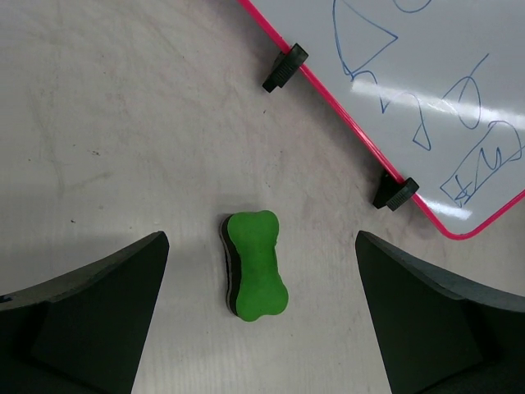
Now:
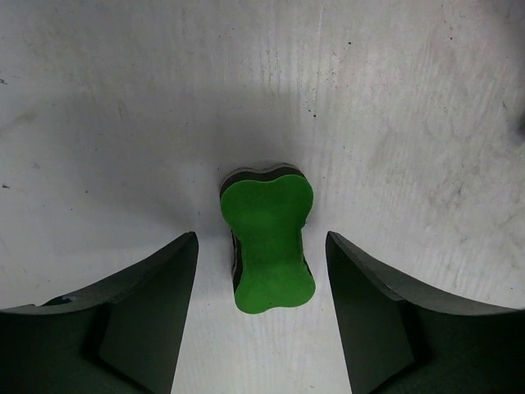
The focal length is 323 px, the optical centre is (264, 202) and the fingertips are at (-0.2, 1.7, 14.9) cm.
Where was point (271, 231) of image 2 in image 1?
[258, 247]
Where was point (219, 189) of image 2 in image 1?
[218, 228]
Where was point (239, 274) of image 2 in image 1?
[238, 284]
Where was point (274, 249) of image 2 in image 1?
[261, 260]
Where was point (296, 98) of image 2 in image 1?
[259, 175]
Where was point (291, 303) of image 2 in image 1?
[274, 310]
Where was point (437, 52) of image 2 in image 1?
[320, 159]
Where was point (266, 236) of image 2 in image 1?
[255, 251]
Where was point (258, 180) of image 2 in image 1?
[248, 212]
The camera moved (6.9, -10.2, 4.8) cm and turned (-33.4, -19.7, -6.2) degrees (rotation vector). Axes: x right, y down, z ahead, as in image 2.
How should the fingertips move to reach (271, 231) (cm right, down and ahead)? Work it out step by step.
Same point in image 1: (258, 247)
Lens distortion: small
Without the rotation = (258, 247) rotated by (33.4, 19.7, 6.2) degrees = (388, 49)
Parallax in y = 49 − 231 = -182 px
Pixels from centre = 49 − 202 = -153 px
Depth = (focal length × move down − pixels from centre × move ahead) / parallax = (323 × (-10.2) − (-153) × 4.8) / (-182) = (-3294.6 − (-734.4)) / (-182) = -2560.2 / (-182) = 14.1 cm
Right of the camera = (x − centre x) × depth / focal length = (271 − 264) × 14.1 / 323 = 0.3 cm
Down from the camera = (y − centre y) × depth / focal length = (231 − 202) × 14.1 / 323 = 1.3 cm
From the fingertips = (right, down, depth) − fingertips = (0.3, 1.3, 14.1) − (-0.2, 1.7, 14.9) = (0.5, -0.4, -0.8) cm
Between the fingers? yes
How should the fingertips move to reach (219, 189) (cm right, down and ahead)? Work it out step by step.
Same point in image 1: (218, 228)
Lens distortion: small
Without the rotation = (218, 228) rotated by (33.4, 19.7, 6.2) degrees = (344, 22)
Parallax in y = 22 − 189 = -167 px
Pixels from centre = 22 − 202 = -180 px
Depth = (focal length × move down − pixels from centre × move ahead) / parallax = (323 × (-10.2) − (-180) × 4.8) / (-167) = (-3294.6 − (-864)) / (-167) = -2430.6 / (-167) = 14.6 cm
Right of the camera = (x − centre x) × depth / focal length = (219 − 264) × 14.6 / 323 = -2.0 cm
Down from the camera = (y − centre y) × depth / focal length = (189 − 202) × 14.6 / 323 = -0.6 cm
From the fingertips = (right, down, depth) − fingertips = (-2.0, -0.6, 14.6) − (-0.2, 1.7, 14.9) = (-1.8, -2.3, -0.3) cm
Between the fingers? no
